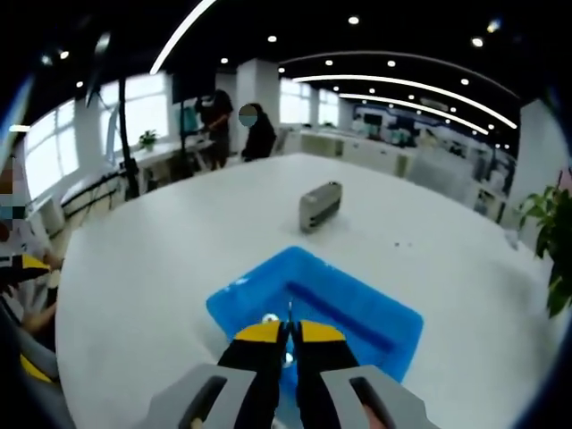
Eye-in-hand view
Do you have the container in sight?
yes
